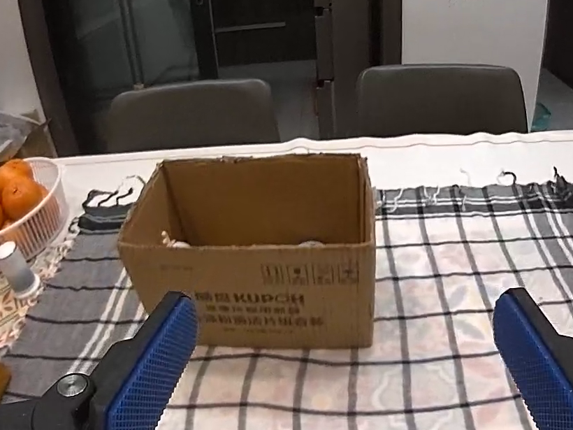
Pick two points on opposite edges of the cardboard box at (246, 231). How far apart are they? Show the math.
True size: about 20.3 cm
Edges: (246, 159), (246, 346)
Apparent size = 346 - 159 = 187 px
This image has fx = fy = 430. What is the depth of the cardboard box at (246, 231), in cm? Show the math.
Distance = focal length * true size / apparent size = 430 * 20.3 / 187 = 46.7 cm
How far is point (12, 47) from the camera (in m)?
1.417
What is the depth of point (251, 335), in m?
0.412
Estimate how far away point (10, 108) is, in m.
1.553
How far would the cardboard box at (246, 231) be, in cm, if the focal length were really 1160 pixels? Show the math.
Distance = focal length * true size / apparent size = 1160 * 20.3 / 187 = 125.9 cm
